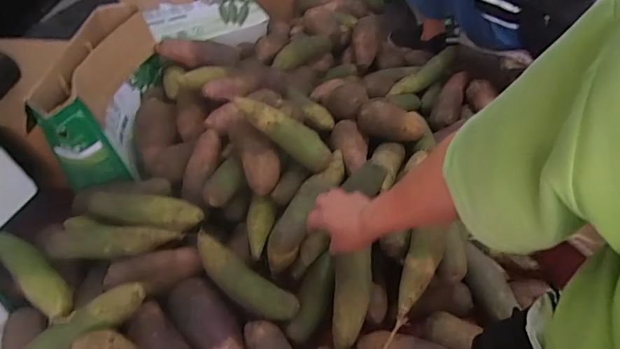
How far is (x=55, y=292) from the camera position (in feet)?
2.180

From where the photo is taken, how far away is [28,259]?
710mm

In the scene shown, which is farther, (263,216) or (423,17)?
(423,17)

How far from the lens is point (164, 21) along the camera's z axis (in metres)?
1.231

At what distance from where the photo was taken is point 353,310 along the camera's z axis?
0.692 m

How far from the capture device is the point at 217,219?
0.852 m

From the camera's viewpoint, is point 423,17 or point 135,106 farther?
point 423,17

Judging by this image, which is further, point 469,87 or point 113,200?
point 469,87

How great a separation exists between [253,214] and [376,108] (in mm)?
298

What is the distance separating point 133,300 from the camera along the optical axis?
629 mm

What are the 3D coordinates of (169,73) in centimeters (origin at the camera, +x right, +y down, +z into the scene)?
(-32.9, -23.7, 103.1)

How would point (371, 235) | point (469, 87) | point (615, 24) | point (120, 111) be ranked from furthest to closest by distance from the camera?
point (469, 87) > point (120, 111) > point (371, 235) > point (615, 24)

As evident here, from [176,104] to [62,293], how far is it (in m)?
0.478

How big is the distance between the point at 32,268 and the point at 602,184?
76.9 centimetres

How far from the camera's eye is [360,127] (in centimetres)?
87.4

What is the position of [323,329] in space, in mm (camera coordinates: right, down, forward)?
(22, 251, 717)

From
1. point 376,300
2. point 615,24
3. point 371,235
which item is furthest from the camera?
point 376,300

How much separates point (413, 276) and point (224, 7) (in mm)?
1039

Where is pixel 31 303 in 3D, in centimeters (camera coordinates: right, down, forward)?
(-43.7, 20.1, 68.9)

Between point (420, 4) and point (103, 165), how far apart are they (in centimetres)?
100.0

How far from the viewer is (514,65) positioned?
1.000 metres

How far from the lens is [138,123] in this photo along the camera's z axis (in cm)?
90.0

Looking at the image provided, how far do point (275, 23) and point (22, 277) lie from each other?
96.9 cm
